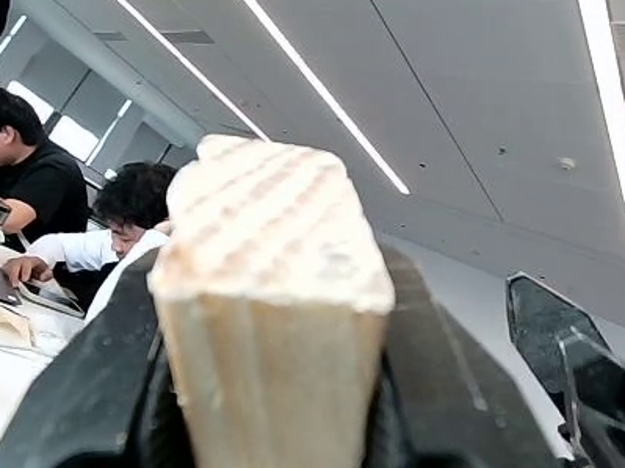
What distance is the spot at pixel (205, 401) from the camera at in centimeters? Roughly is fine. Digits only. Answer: 6
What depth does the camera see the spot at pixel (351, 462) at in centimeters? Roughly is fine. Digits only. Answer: 7
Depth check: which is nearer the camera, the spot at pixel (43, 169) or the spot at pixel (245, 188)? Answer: spot at pixel (245, 188)
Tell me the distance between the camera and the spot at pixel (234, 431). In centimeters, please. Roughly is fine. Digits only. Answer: 6
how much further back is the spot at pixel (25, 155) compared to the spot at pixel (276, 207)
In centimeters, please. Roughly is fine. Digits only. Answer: 141
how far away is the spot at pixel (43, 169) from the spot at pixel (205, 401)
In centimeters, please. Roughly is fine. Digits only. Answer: 165
